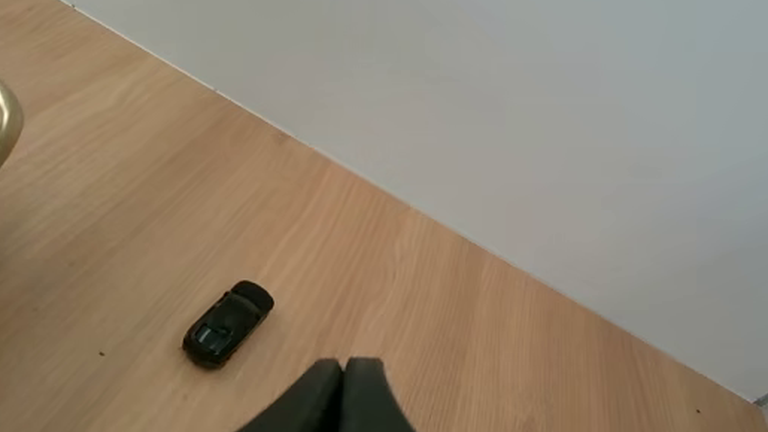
For my lab report, what is the width of the car? Tell me briefly. Something like 0.027 m.
